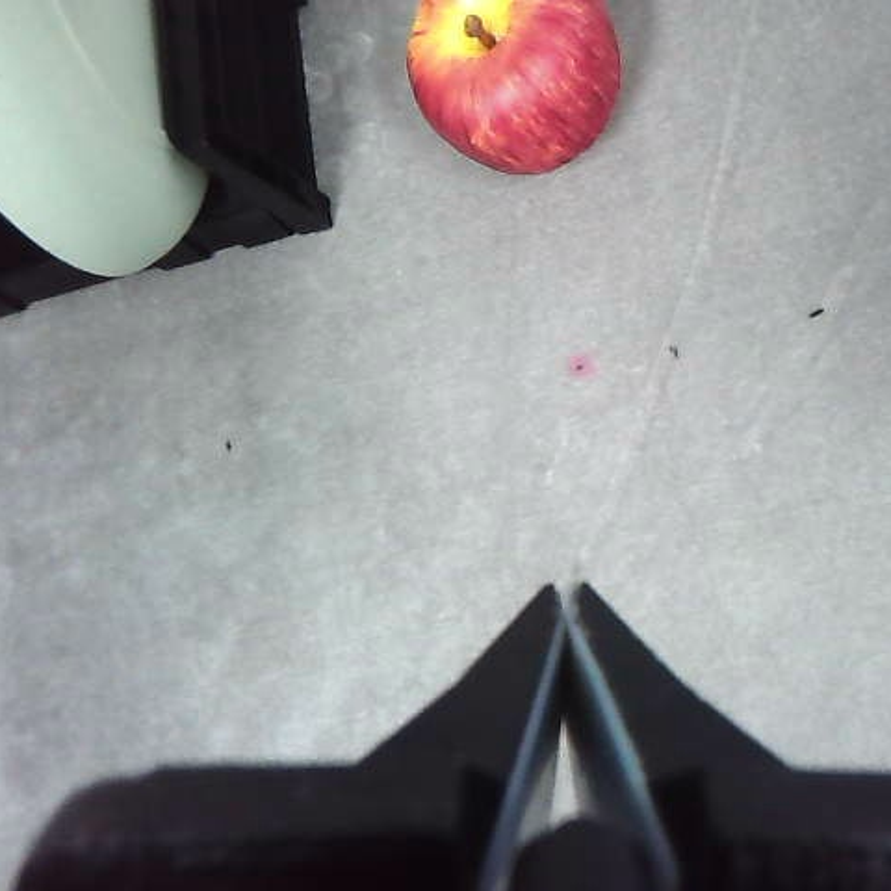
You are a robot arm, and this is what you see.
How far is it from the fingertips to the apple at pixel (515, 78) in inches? 8.0 inches
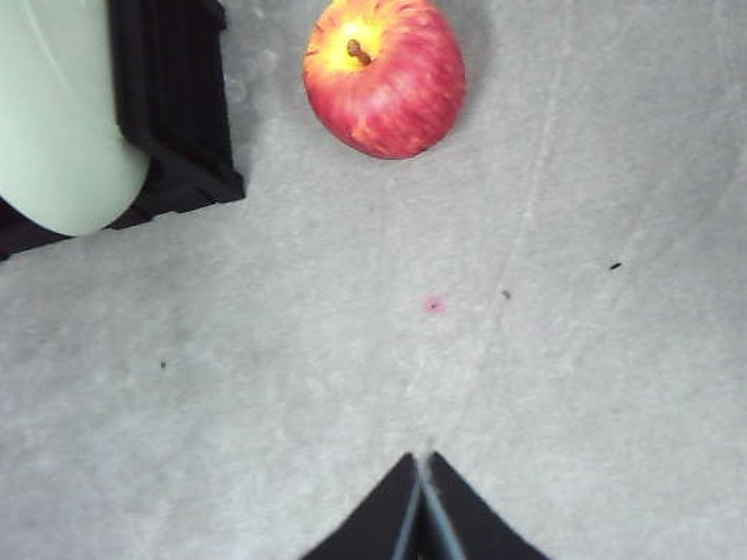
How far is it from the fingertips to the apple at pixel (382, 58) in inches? 8.2 inches
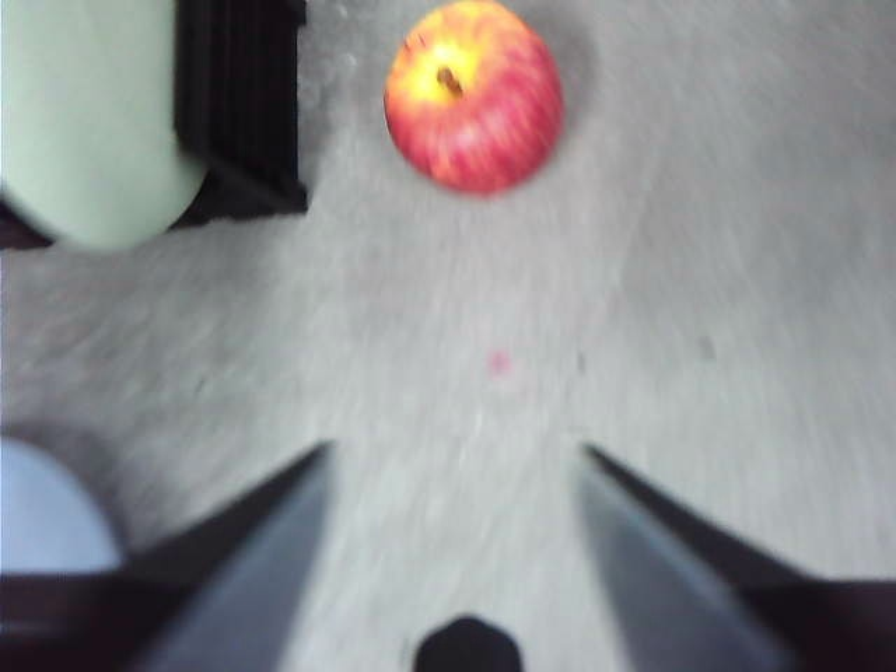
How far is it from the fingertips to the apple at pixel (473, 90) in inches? 6.3 inches
